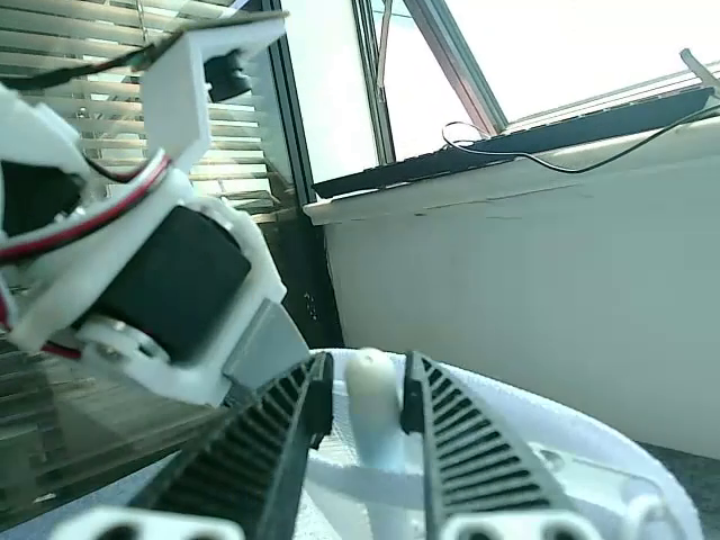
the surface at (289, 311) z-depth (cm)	75.2
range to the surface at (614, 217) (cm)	43.2
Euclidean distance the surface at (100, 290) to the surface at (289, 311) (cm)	64.6
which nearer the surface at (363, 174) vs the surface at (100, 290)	surface at (100, 290)
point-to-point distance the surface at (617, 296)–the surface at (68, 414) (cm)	59.6
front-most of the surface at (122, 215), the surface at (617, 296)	surface at (122, 215)
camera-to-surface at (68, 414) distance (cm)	58.2
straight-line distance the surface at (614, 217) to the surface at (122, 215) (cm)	41.3
